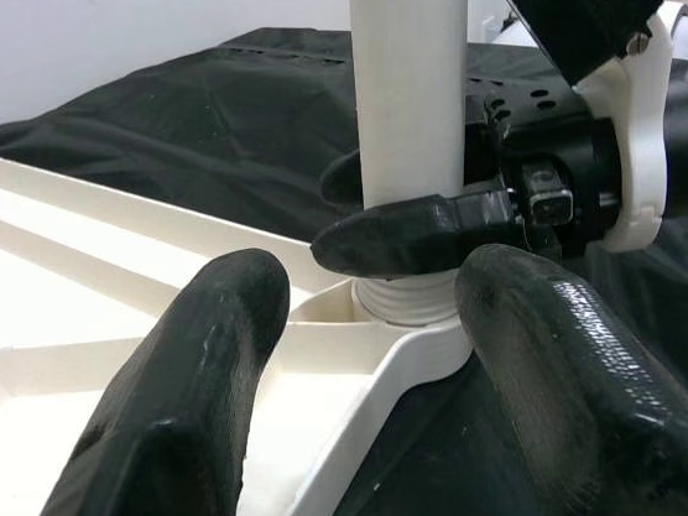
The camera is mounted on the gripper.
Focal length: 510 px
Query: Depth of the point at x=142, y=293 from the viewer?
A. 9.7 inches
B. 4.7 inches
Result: A
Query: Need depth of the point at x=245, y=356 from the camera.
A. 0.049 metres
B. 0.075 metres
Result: B
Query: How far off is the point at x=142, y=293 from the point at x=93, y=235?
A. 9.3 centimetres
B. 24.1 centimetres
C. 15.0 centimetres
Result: A
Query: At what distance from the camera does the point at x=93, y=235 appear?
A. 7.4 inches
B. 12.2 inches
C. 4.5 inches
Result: B
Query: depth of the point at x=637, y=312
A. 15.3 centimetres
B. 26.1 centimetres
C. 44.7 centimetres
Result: B
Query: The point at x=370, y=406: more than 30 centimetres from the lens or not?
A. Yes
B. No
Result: B
